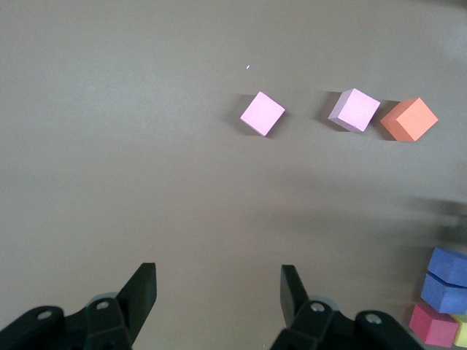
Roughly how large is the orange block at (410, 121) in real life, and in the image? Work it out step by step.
True size ≈ 7.9 cm
Endpoints: (396, 105), (422, 134)
Size in pixels = √((422 − 396)² + (134 − 105)²) = 39 px
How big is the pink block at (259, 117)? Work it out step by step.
True size ≈ 6.3 cm
Endpoints: (252, 127), (272, 100)
Size in pixels = √((272 − 252)² + (127 − 100)²) = 34 px
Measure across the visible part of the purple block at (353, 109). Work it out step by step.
True size ≈ 7.2 cm
Endpoints: (338, 101), (370, 119)
Size in pixels = √((370 − 338)² + (119 − 101)²) = 37 px
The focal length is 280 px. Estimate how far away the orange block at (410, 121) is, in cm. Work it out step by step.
Distance from the camera = focal length × true size ÷ size in pixels = 280 × 7.9 ÷ 39 = 56.7 cm
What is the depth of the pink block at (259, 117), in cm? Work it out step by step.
Distance from the camera = focal length × true size ÷ size in pixels = 280 × 6.3 ÷ 34 = 51.9 cm
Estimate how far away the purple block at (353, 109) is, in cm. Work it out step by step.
Distance from the camera = focal length × true size ÷ size in pixels = 280 × 7.2 ÷ 37 = 54.5 cm
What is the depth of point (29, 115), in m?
0.595
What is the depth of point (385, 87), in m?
0.595
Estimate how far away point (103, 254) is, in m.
0.643
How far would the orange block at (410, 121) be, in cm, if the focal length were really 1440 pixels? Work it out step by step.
Distance from the camera = focal length × true size ÷ size in pixels = 1440 × 7.9 ÷ 39 = 291.7 cm
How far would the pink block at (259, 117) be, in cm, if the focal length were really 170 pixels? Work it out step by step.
Distance from the camera = focal length × true size ÷ size in pixels = 170 × 6.3 ÷ 34 = 31.5 cm
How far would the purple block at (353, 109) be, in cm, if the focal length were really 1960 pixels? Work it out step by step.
Distance from the camera = focal length × true size ÷ size in pixels = 1960 × 7.2 ÷ 37 = 381.4 cm
